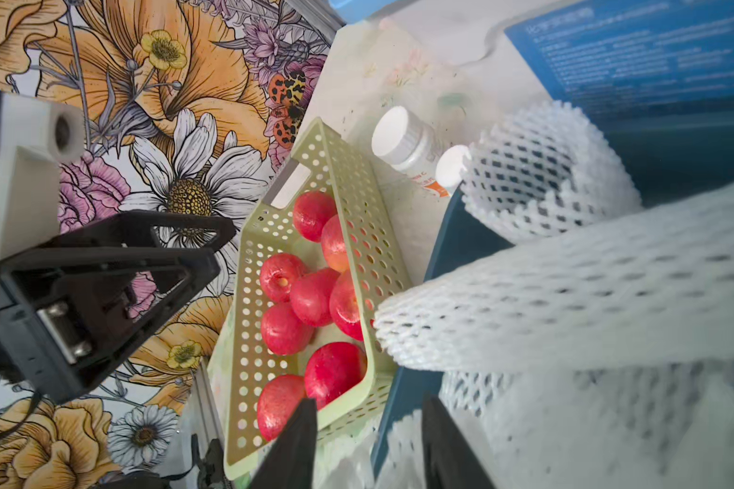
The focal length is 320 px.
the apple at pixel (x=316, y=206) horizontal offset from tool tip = 0.067 m to the left
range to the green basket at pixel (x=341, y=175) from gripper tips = 0.248 m
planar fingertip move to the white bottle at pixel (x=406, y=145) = 0.027 m to the right, 0.033 m up
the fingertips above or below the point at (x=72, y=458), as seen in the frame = above
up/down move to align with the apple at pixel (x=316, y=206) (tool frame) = 0.060 m down
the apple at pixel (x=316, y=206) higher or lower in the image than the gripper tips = higher
